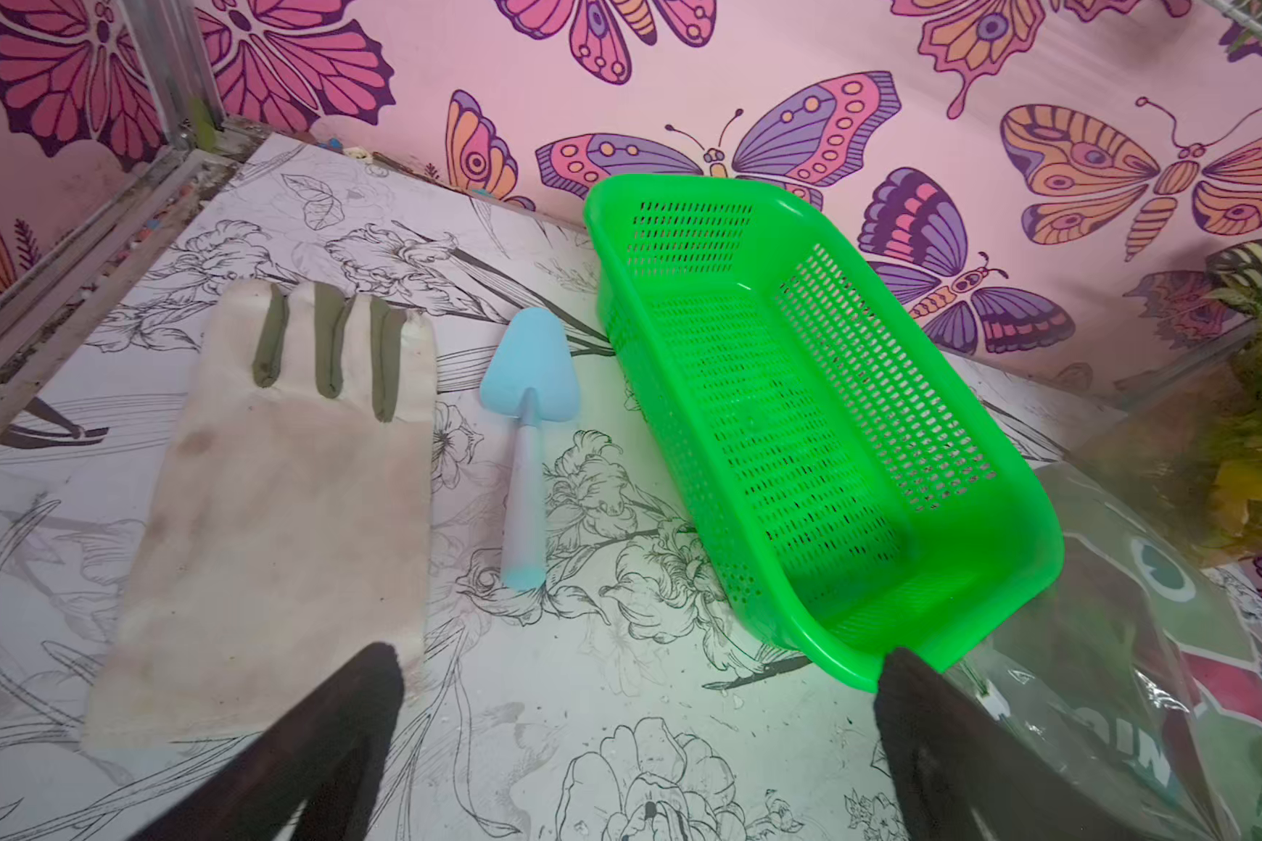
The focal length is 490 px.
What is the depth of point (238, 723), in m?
0.219
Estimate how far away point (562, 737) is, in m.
0.260
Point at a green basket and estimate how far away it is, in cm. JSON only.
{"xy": [878, 528], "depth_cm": 41.0}
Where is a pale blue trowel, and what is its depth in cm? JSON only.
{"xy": [530, 389], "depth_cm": 36.0}
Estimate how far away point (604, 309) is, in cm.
39.9
